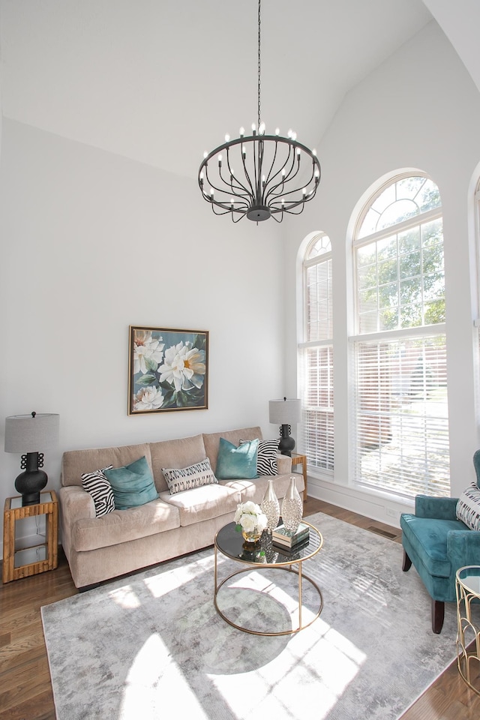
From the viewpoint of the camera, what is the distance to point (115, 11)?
3199 millimetres

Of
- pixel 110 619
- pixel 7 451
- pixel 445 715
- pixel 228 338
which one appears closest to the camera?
pixel 445 715

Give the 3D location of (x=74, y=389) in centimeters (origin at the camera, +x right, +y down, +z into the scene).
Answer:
(-169, 30, 374)

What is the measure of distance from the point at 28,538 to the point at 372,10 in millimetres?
6018

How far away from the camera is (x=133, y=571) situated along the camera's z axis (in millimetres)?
3100

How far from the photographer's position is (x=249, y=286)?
516 cm

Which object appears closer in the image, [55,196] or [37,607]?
[37,607]

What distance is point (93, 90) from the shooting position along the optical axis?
3.62 meters

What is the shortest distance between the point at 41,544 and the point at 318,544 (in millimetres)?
2542

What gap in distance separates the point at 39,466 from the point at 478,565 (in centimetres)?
346

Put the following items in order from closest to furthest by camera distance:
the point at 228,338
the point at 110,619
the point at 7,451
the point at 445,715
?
the point at 445,715 < the point at 110,619 < the point at 7,451 < the point at 228,338

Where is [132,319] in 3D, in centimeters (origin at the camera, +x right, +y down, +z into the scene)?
(-121, -46, 413)

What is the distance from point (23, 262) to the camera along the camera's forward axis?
3.52m

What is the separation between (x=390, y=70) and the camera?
407 cm

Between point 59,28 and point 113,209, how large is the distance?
1506mm

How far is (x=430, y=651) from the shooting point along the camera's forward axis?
2180 millimetres

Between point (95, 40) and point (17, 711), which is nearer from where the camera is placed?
point (17, 711)

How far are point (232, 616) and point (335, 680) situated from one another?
2.46 ft

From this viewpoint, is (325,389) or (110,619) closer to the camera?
(110,619)

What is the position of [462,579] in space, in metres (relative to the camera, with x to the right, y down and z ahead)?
(1.24, 1.22, 2.05)

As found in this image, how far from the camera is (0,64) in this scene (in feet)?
10.7

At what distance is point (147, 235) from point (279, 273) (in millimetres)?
2076

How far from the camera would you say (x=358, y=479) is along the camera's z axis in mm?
4441
